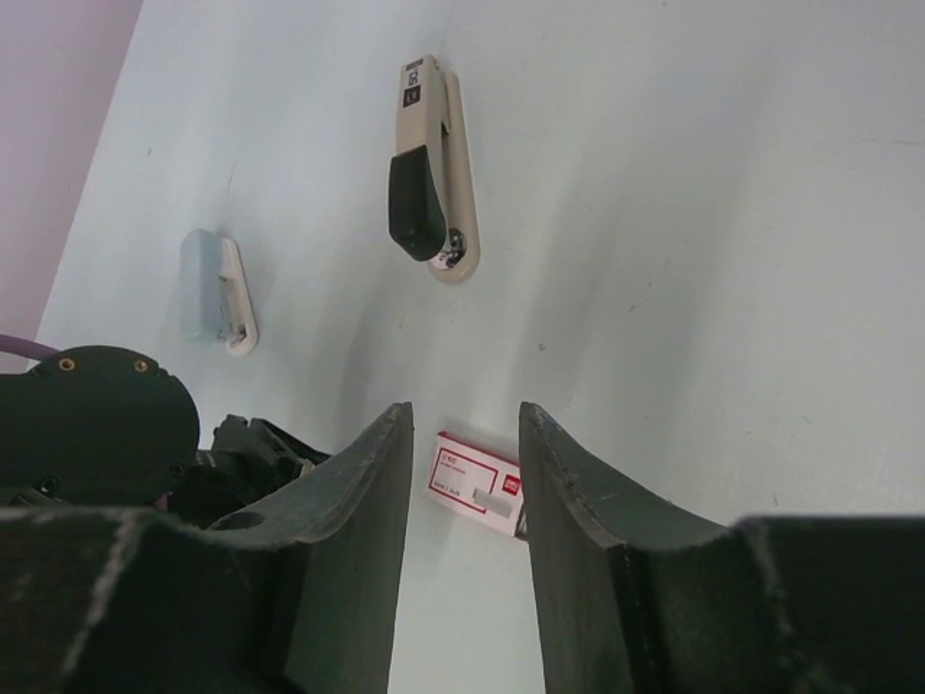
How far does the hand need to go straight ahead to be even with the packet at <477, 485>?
That'd be 6.3 cm.
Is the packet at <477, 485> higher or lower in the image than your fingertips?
The packet at <477, 485> is lower in the image.
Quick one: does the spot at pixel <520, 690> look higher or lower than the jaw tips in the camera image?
The spot at pixel <520, 690> is lower in the camera image.
